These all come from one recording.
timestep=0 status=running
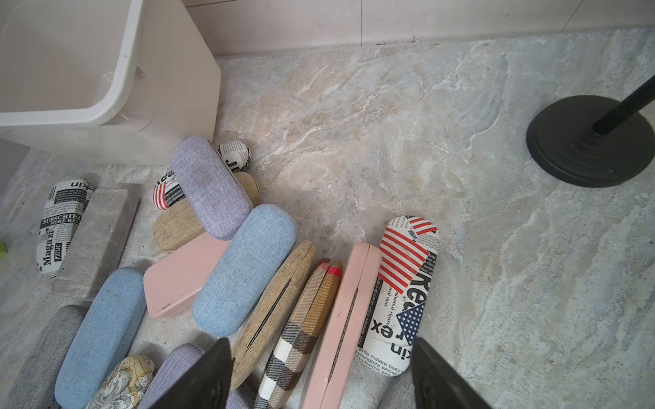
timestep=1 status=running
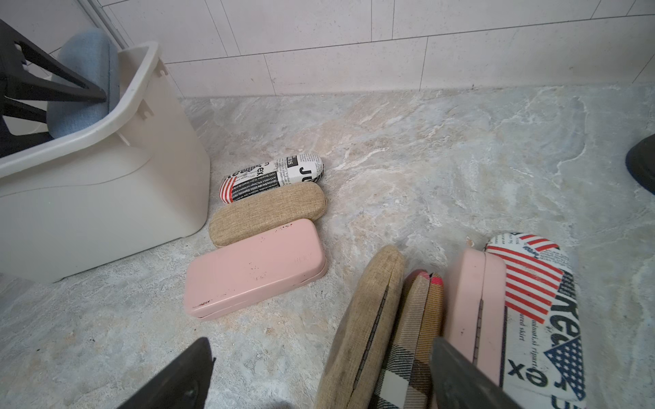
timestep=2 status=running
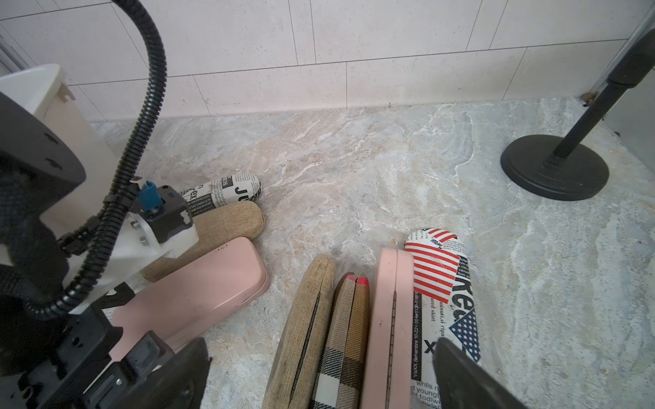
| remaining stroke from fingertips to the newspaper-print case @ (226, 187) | 25 cm |
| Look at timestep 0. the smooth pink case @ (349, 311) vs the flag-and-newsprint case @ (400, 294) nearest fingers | The smooth pink case |
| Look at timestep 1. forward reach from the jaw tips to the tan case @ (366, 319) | 7 cm |
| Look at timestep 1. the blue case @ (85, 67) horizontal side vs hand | Left |
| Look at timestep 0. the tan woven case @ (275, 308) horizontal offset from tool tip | 4 cm left |
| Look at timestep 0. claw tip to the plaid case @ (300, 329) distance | 14 cm |
